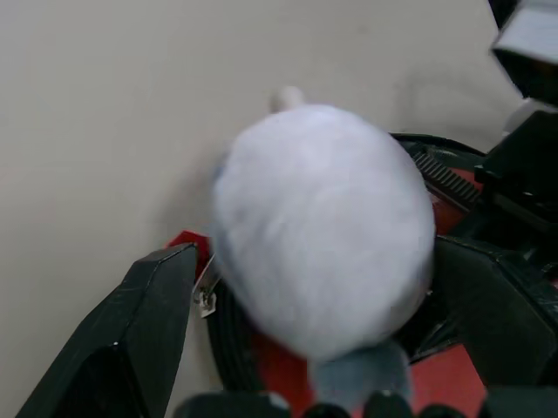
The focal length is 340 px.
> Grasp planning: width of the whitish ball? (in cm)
6.1
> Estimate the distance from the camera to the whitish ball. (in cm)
8.4
